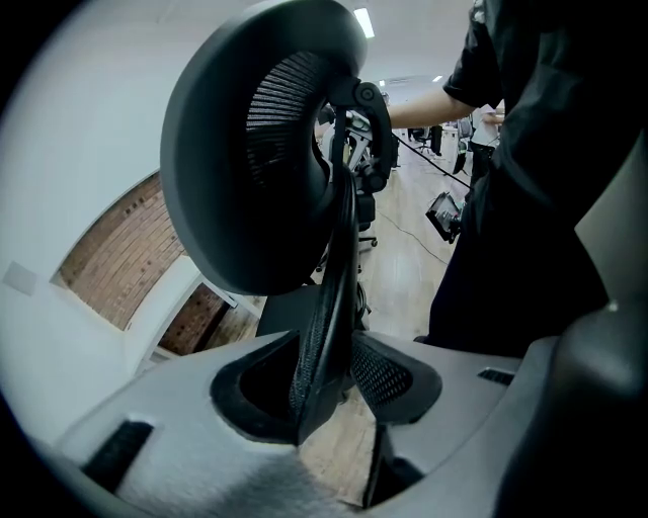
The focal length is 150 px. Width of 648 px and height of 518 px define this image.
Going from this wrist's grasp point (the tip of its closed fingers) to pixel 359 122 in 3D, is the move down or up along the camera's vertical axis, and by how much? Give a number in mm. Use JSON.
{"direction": "up", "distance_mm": 334}

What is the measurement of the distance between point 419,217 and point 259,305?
2070mm

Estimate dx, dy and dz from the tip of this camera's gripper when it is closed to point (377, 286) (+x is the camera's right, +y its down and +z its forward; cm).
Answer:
(41.7, 20.2, 110.4)

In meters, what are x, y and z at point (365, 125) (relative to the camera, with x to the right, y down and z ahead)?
(0.083, -0.276, 0.261)

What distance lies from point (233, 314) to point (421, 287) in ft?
5.897

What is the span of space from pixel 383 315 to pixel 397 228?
3.416ft

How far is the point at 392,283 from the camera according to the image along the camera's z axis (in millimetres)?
1191

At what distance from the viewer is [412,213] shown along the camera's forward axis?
5.723 ft

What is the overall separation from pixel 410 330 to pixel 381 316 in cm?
22.9

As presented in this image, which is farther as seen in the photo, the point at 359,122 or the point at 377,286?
the point at 377,286

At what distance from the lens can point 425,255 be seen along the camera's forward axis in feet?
4.183

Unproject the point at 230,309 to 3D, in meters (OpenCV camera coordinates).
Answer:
(-1.040, 0.581, 1.463)

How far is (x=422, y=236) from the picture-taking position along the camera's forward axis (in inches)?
56.98

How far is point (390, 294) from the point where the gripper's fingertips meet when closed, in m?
1.165

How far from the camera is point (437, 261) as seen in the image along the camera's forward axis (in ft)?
3.917

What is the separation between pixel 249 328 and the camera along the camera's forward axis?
1265mm

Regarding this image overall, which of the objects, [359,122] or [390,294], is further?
[390,294]

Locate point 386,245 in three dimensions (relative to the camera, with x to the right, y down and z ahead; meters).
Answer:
(0.622, -0.110, 1.509)

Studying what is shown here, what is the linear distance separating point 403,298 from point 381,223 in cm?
102.2

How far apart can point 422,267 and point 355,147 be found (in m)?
1.244

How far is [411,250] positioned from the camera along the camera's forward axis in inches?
53.89

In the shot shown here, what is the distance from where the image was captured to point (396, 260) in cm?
133.9

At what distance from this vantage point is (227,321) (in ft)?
4.486
